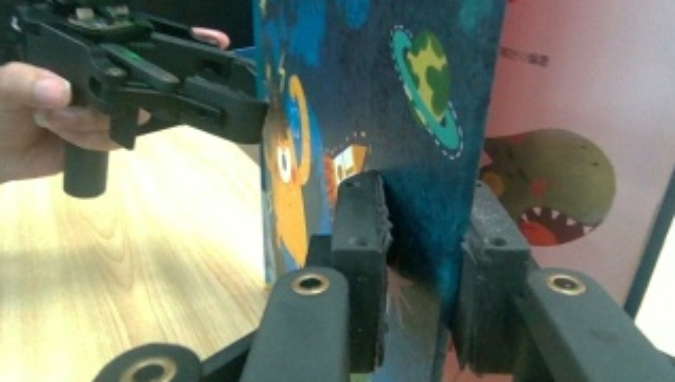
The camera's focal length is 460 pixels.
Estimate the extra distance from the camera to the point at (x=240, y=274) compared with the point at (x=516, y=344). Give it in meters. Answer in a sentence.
Seen from the camera, the point at (x=240, y=274) lies further off than the point at (x=516, y=344) by about 0.273 m.
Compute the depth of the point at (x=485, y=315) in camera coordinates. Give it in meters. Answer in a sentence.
From the lens, the point at (x=485, y=315) is about 0.074 m away.
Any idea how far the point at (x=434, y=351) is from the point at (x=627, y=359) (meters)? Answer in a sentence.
The distance of the point at (x=434, y=351) from the point at (x=627, y=359) is about 0.039 m.
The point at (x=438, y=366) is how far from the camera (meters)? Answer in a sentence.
Measured from the camera, the point at (x=438, y=366) is 0.089 m away.
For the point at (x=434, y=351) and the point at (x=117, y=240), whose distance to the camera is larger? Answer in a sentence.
From the camera's viewpoint, the farther of the point at (x=434, y=351) and the point at (x=117, y=240) is the point at (x=117, y=240).
